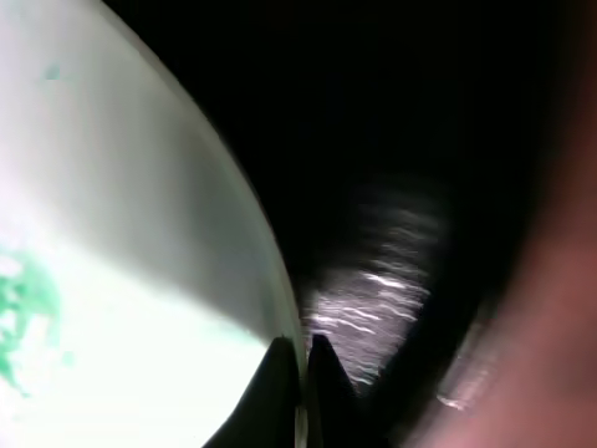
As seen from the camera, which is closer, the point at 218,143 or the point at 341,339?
the point at 218,143

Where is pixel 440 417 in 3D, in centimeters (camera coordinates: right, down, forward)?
(4.4, 6.0, 12.5)

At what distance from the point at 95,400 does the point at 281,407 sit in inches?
3.14

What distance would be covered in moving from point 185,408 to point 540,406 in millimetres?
103

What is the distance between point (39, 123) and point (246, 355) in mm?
74

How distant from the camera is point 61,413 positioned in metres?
0.120

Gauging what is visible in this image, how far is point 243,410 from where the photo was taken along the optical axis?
0.062 meters

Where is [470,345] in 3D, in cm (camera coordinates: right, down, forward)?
(4.9, 3.4, 11.5)

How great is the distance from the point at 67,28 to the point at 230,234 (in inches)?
2.27

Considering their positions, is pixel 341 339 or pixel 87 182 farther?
pixel 341 339

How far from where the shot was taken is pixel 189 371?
106 mm

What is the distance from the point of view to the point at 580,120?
3.59 inches

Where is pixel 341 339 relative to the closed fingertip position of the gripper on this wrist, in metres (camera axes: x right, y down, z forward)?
(0.014, -0.001, 0.024)

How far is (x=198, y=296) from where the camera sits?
0.100 meters

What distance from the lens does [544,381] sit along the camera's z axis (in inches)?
4.57

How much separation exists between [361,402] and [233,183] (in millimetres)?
81

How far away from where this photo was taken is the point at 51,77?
0.292ft

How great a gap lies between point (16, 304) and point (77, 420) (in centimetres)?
4.0

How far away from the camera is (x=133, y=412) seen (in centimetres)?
11.4

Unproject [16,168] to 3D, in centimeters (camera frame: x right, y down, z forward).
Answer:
(-6.8, -1.3, 9.6)

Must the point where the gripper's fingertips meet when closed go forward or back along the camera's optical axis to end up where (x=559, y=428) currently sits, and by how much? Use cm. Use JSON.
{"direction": "forward", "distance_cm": 2.6}

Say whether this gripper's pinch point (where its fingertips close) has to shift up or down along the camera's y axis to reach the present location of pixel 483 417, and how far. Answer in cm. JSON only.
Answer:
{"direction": "down", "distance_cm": 2.5}

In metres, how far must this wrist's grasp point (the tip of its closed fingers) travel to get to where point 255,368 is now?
0.013

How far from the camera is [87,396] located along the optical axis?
11.6cm
